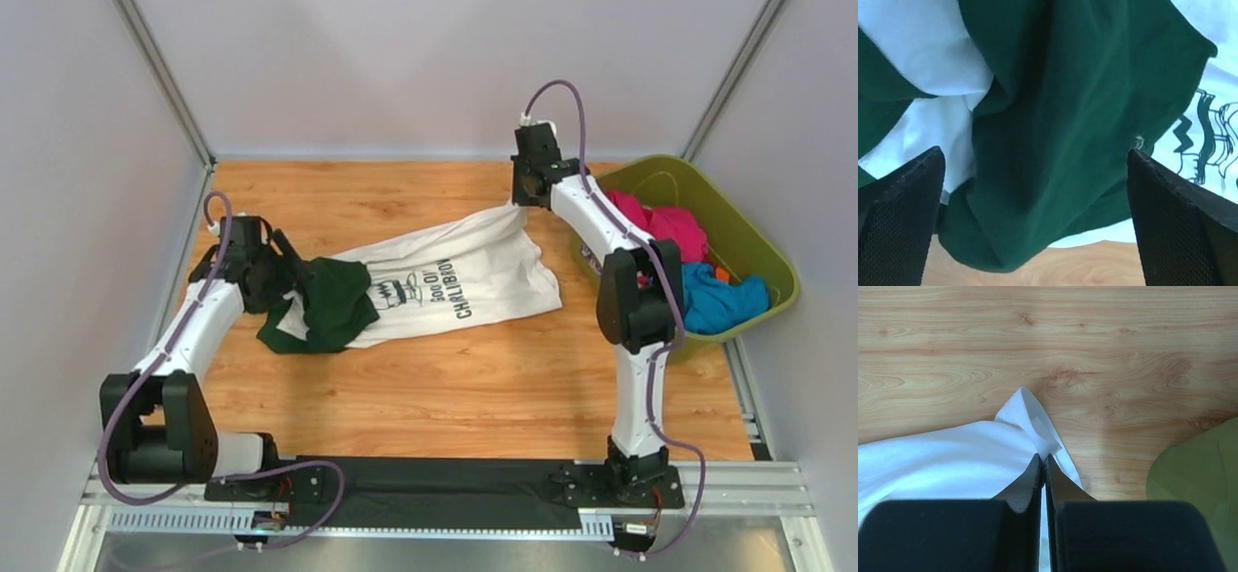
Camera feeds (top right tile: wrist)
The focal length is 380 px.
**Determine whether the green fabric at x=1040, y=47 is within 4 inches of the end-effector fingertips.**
yes

